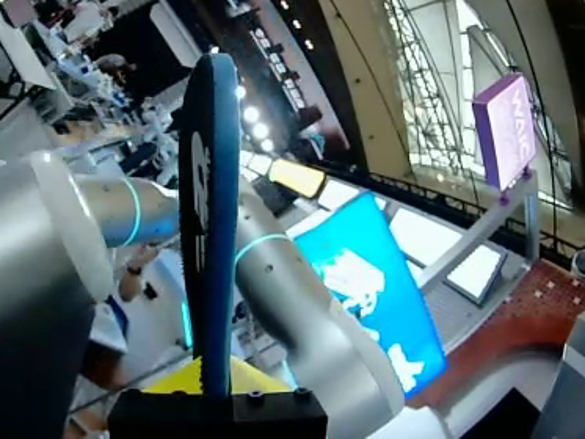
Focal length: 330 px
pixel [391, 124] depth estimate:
6029 mm
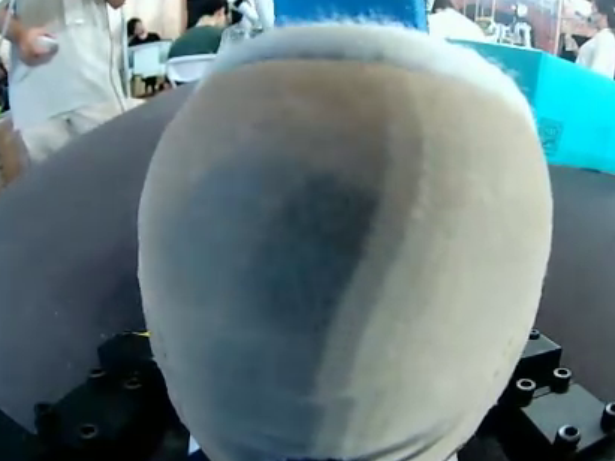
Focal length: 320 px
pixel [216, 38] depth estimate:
1469 mm
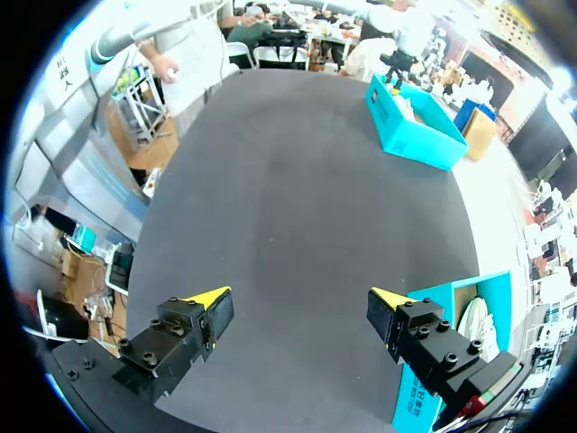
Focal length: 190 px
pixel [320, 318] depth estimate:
325 mm
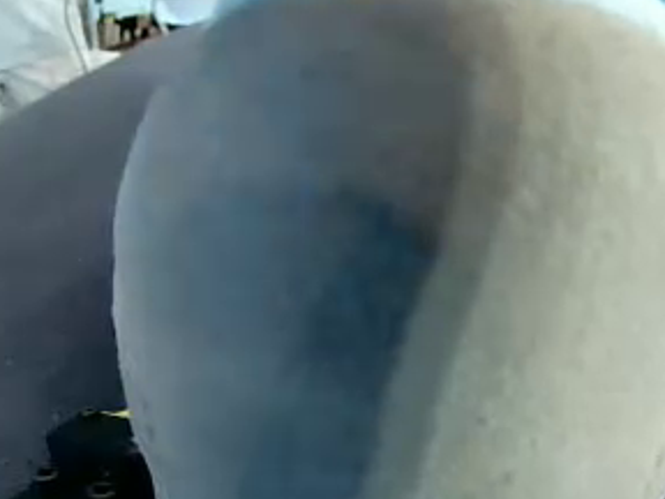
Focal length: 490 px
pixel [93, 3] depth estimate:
2299 mm
